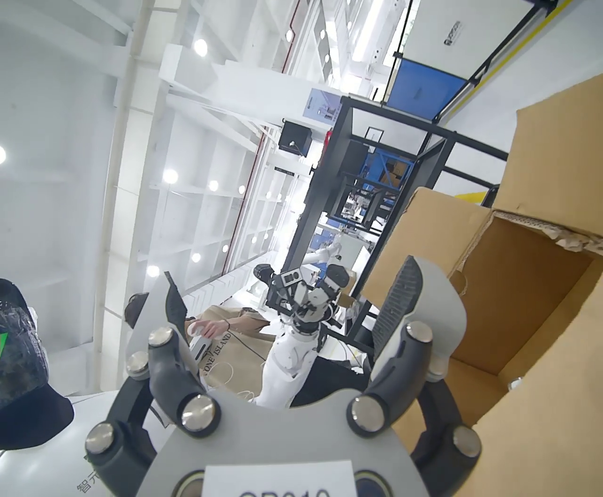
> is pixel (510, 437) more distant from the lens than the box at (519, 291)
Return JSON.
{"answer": false}
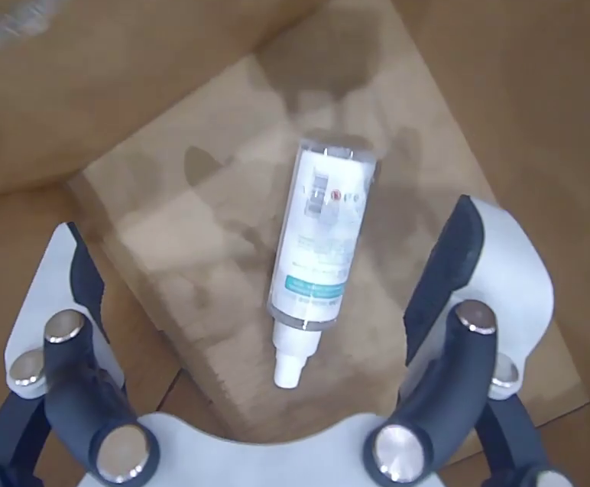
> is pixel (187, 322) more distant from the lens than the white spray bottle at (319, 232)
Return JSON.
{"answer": true}
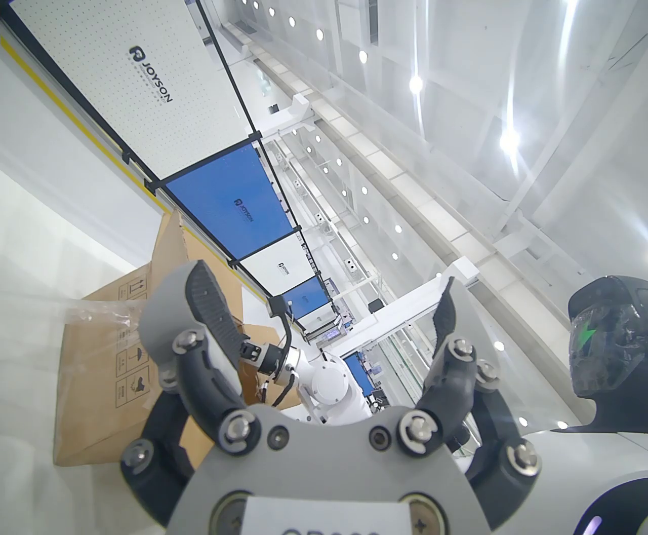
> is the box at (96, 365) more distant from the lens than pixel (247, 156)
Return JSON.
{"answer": false}
